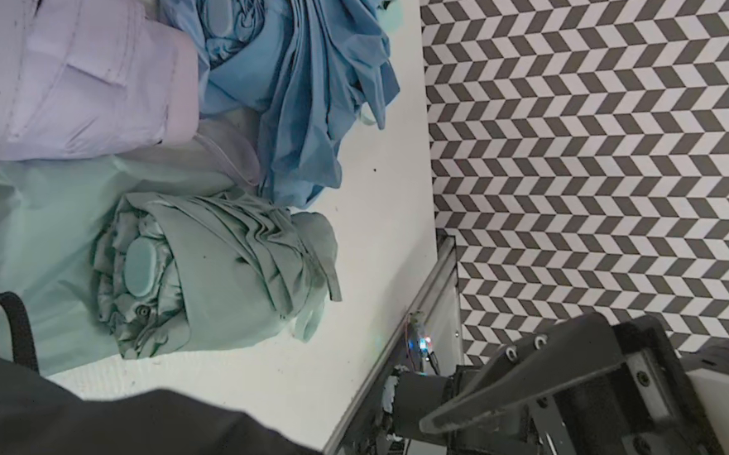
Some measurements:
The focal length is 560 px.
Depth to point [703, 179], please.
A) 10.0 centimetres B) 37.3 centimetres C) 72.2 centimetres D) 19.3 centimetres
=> C)
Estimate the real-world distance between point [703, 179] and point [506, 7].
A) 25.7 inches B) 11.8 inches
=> B)
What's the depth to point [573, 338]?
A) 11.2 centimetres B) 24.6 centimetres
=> B)
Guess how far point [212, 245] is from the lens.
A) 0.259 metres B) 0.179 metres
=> A)
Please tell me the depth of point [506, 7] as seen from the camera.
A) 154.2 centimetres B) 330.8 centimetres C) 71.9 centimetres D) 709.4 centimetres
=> C)
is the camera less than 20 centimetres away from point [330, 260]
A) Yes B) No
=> B)
